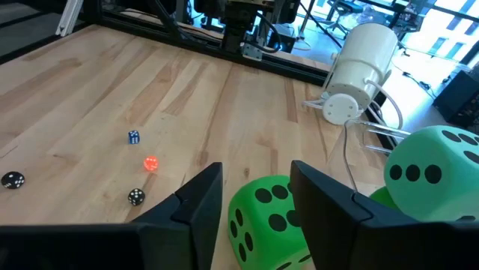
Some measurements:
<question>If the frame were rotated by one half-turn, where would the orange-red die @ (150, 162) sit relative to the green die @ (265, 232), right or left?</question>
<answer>Right.</answer>
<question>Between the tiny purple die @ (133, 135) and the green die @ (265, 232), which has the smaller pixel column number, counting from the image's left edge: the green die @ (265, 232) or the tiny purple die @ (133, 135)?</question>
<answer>The tiny purple die.</answer>
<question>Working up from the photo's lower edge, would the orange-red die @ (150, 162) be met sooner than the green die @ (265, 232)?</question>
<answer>No.</answer>
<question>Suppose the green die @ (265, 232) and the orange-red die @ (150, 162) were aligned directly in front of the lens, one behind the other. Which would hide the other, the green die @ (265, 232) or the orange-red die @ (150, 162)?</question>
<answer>The green die.</answer>
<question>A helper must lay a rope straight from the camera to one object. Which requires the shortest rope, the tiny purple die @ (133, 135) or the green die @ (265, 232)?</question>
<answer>The green die.</answer>
